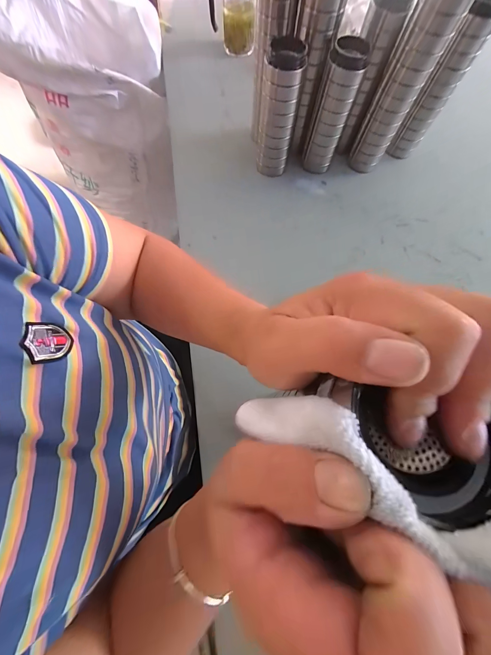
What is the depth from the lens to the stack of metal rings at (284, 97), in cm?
45.7
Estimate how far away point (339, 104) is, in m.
0.436
